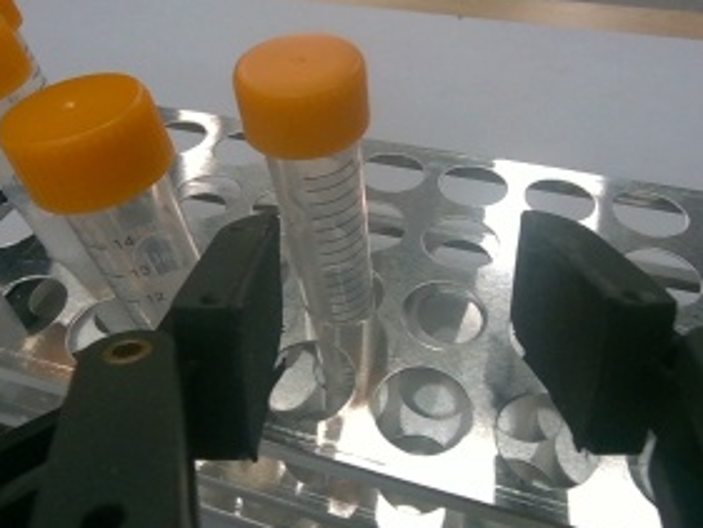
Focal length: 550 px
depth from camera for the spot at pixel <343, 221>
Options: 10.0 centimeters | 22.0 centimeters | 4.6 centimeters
10.0 centimeters
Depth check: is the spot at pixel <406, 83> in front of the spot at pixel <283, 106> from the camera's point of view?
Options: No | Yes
No
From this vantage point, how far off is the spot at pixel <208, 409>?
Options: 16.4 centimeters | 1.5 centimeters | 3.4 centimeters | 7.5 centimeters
7.5 centimeters
